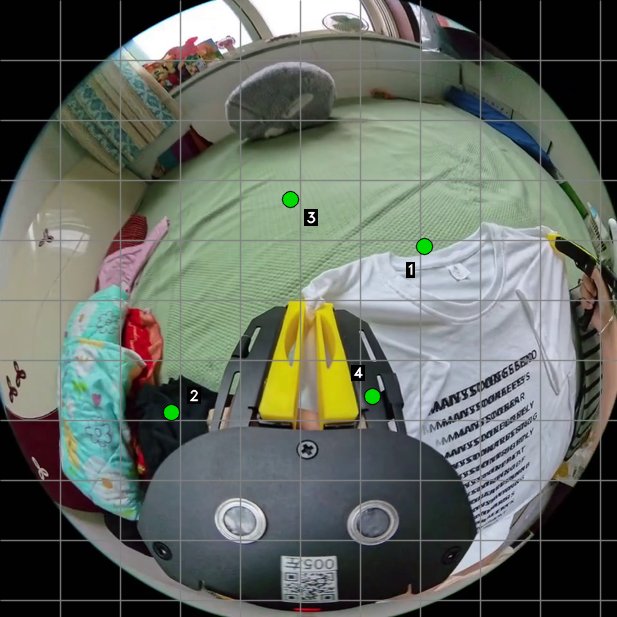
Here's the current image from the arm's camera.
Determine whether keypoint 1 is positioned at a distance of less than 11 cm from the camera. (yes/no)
No
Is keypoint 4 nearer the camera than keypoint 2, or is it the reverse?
Keypoint 4 is nearer.
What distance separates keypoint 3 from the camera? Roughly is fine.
I'd estimate 35 cm.
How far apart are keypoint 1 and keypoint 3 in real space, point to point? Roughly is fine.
About 29 cm apart.
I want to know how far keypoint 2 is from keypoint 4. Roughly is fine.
Roughly 31 cm.
